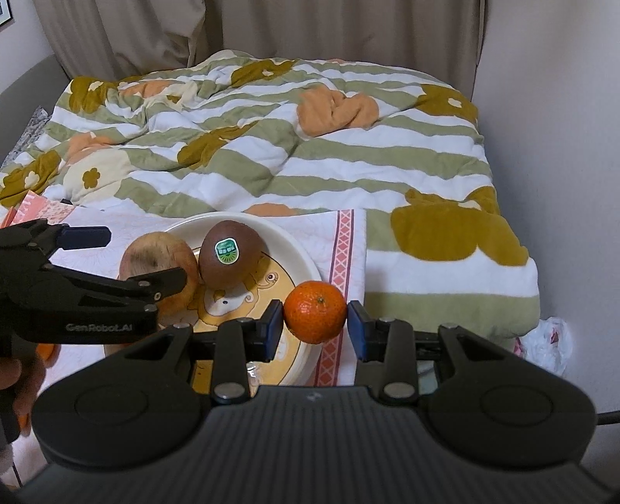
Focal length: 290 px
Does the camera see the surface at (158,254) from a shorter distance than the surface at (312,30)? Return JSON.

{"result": true}

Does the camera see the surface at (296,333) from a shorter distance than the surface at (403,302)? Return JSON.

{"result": true}

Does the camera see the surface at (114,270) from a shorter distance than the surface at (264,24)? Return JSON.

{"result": true}

